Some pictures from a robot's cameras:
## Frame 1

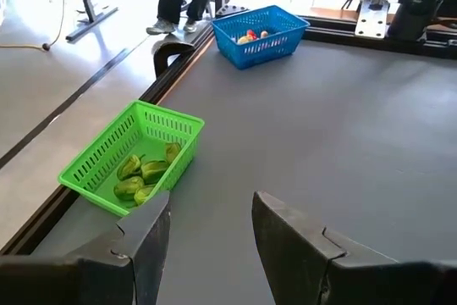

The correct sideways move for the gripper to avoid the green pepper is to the right.
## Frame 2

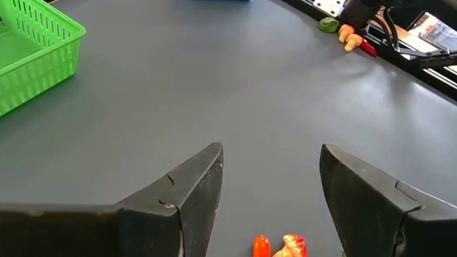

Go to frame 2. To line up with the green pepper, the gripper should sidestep right.
